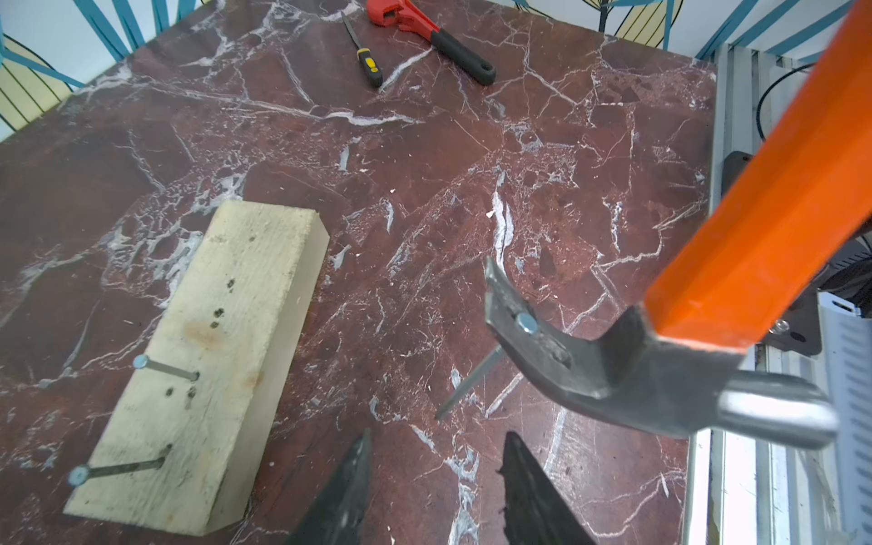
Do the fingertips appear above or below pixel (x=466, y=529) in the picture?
above

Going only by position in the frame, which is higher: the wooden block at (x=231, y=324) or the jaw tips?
the wooden block at (x=231, y=324)

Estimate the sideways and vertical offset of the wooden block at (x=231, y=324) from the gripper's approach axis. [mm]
left 140 mm, down 37 mm

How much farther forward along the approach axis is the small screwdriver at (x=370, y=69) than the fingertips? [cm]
37.2 cm

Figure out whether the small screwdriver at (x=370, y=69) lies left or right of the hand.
left

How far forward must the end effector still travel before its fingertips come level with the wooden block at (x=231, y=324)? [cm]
11.0 cm

